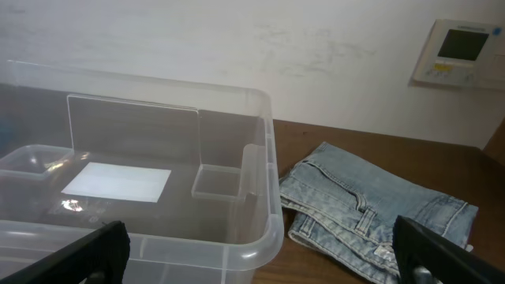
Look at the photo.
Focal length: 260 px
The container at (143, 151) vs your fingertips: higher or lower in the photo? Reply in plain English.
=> In the photo, the container at (143, 151) appears higher than the fingertips.
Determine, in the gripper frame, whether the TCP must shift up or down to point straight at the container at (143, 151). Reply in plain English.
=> In gripper coordinates, the vertical direction toward the container at (143, 151) is down.
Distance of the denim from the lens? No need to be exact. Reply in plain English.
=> In this image, the depth of the denim is roughly 35 cm.
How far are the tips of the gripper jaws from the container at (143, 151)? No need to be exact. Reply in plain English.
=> The Euclidean distance from the gripper fingertips to the container at (143, 151) is 36 cm.
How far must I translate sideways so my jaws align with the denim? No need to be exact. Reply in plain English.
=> With respect to the gripper tips, the lateral displacement of the denim is 13 cm to the right.
